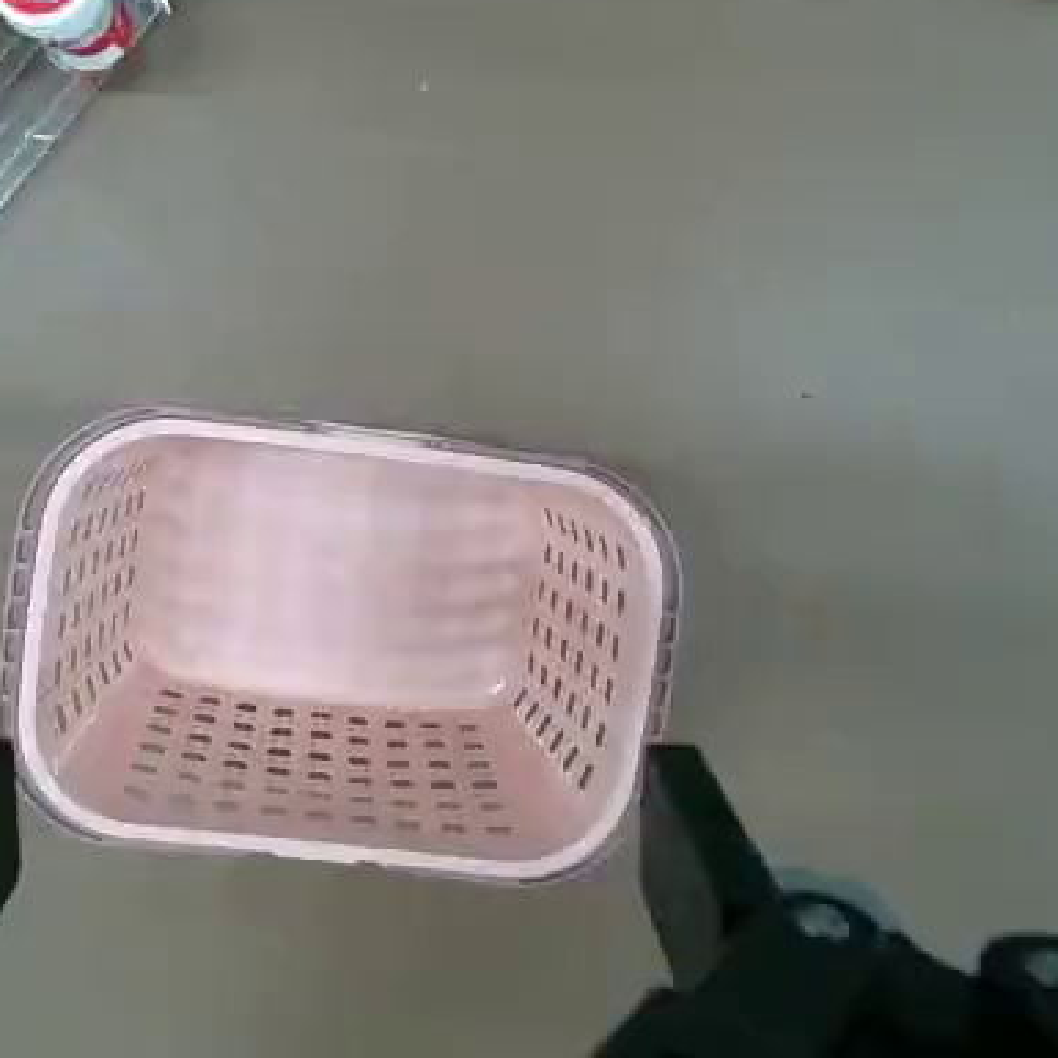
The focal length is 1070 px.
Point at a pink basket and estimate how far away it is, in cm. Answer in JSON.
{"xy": [322, 644], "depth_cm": 65.0}
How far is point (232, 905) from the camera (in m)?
0.662
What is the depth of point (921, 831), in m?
0.690
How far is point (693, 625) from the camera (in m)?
0.672
